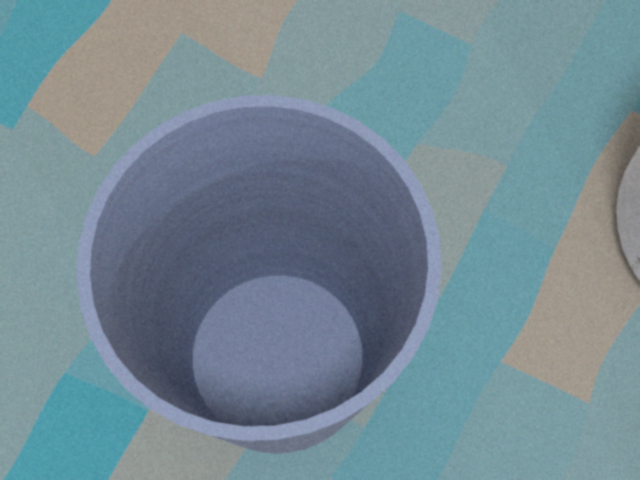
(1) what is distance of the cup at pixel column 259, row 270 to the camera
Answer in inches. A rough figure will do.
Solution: The depth is 13 inches.
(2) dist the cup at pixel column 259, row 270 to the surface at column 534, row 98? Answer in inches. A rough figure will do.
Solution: My estimate is 4 inches.
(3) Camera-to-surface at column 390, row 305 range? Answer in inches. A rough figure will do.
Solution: Looks like 11 inches.
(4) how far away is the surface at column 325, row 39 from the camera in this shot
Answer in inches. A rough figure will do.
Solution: Somewhere near 15 inches.
